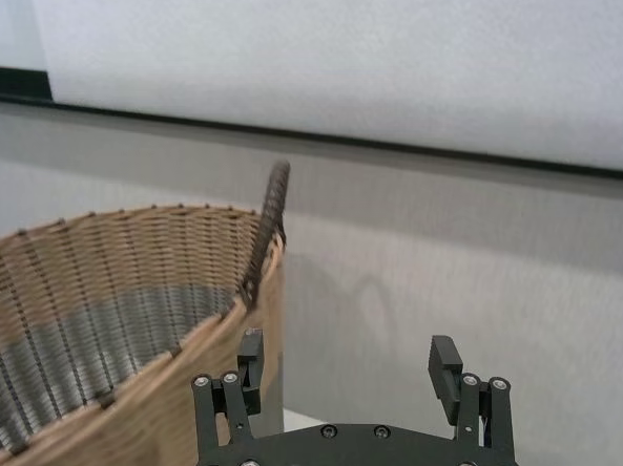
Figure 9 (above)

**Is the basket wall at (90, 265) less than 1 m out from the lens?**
yes

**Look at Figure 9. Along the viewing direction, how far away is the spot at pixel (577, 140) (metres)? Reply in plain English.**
It's roughly 0.444 m from the lens.

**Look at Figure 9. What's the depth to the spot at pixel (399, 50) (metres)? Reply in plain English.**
0.475 m from the camera.

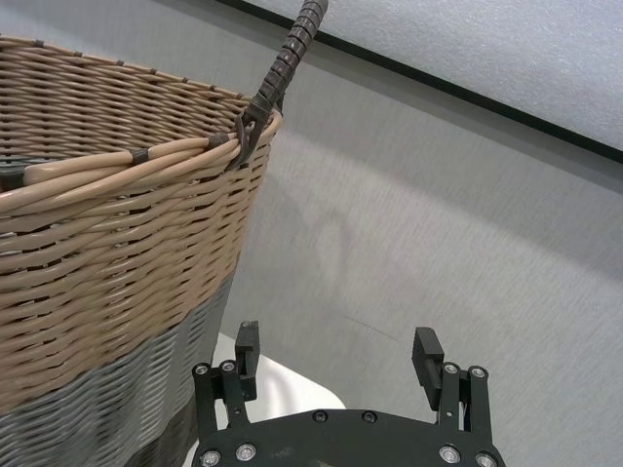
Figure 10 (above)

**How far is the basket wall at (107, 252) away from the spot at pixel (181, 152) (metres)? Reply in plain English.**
approx 0.053 m

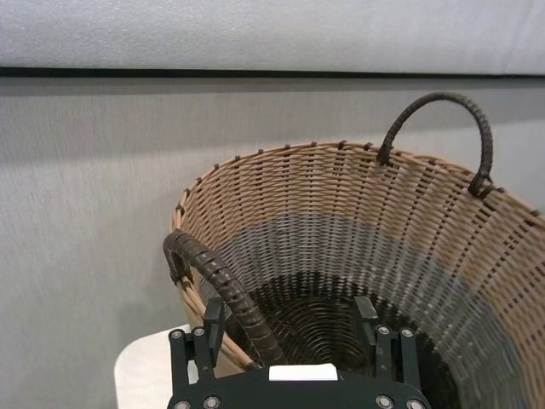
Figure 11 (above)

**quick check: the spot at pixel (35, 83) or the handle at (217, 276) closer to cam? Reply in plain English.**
The handle at (217, 276) is the nearer one.

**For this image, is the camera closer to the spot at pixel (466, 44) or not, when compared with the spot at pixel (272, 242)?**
no

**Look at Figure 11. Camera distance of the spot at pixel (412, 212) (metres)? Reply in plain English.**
Around 0.459 m.

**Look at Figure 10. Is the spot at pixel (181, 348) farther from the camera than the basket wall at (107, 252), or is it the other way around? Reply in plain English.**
The spot at pixel (181, 348), by depth.

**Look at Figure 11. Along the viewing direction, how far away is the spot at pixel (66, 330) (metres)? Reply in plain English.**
Roughly 0.608 m.

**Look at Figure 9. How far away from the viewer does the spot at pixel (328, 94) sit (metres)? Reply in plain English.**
0.523 m from the camera.

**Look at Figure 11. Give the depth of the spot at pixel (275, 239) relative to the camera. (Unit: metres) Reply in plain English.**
Looks like 0.551 m.

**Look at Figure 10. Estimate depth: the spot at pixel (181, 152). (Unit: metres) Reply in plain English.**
Maybe 0.167 m.

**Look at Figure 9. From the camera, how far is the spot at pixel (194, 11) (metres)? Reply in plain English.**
Its depth is about 0.545 m.

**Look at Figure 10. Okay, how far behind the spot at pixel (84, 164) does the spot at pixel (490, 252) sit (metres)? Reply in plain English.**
The spot at pixel (490, 252) is 0.375 m farther back.

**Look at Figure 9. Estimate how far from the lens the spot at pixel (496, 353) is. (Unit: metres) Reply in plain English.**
0.598 m.

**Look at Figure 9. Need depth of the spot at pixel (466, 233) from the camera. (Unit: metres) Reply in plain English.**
Depth: 0.548 m.

